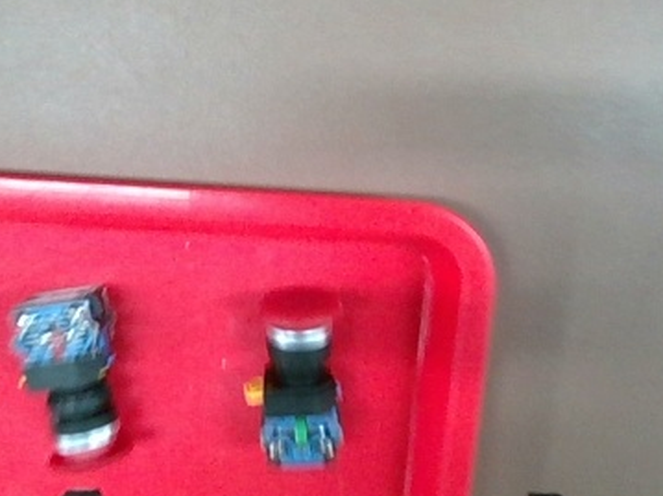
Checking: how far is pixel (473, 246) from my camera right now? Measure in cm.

30.4 centimeters

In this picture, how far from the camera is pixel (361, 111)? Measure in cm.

31.9 centimeters

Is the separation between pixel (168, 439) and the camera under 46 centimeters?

Yes

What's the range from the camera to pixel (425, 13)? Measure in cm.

31.2 centimeters

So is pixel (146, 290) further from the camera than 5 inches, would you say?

Yes

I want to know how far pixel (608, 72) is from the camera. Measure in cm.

32.1 centimeters

